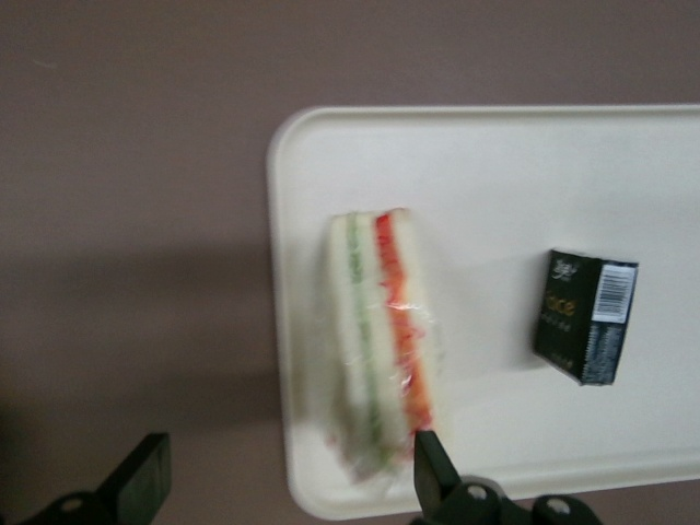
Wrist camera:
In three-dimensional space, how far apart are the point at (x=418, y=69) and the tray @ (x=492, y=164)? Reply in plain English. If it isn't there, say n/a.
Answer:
The point at (x=418, y=69) and the tray @ (x=492, y=164) are 77 millimeters apart.
